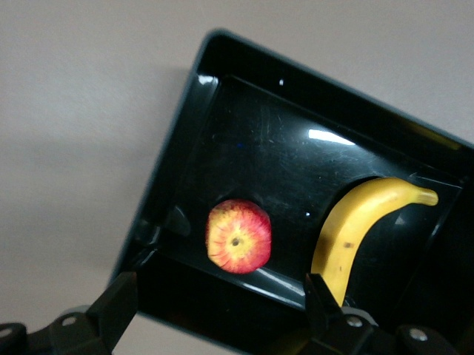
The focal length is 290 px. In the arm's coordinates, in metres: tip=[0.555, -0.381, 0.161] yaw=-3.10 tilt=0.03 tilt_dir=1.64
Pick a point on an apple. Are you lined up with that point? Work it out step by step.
Apple: pixel (238, 228)
Where the gripper would land: (228, 234)
Error right in the picture ≈ 0.009 m
Error up in the picture ≈ 0.005 m
Picture right, in the arm's axes = (cos(yaw), sin(yaw)) = (cos(-3.10), sin(-3.10)) = (-0.999, -0.042)
Picture up, in the arm's axes = (-sin(yaw), cos(yaw)) = (0.042, -0.999)
Move = error right * picture right + error up * picture up = 0.009 * (-0.999, -0.042) + 0.005 * (0.042, -0.999) = (-0.009, -0.005) m
Goal = tip + move = (0.555, -0.381) + (-0.009, -0.005) = (0.546, -0.386) m
Distance to move = sqrt((-0.009)^2 + (-0.005)^2) = 0.010 m
Lined up (within 0.02 m)? 0.010 < 0.02, so yes
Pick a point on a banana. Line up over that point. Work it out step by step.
Banana: pixel (379, 196)
Where the gripper would land: (228, 234)
Error right in the picture ≈ 0.156 m
Error up in the picture ≈ 0.027 m
Picture right, in the arm's axes = (cos(yaw), sin(yaw)) = (cos(-3.10), sin(-3.10)) = (-0.999, -0.042)
Picture up, in the arm's axes = (-sin(yaw), cos(yaw)) = (0.042, -0.999)
Move = error right * picture right + error up * picture up = 0.156 * (-0.999, -0.042) + 0.027 * (0.042, -0.999) = (-0.155, -0.034) m
Goal = tip + move = (0.555, -0.381) + (-0.155, -0.034) = (0.400, -0.415) m
Distance to move = sqrt((-0.155)^2 + (-0.034)^2) = 0.159 m
Lined up to begin with (within 0.02 m)? 0.159 >= 0.02, so no
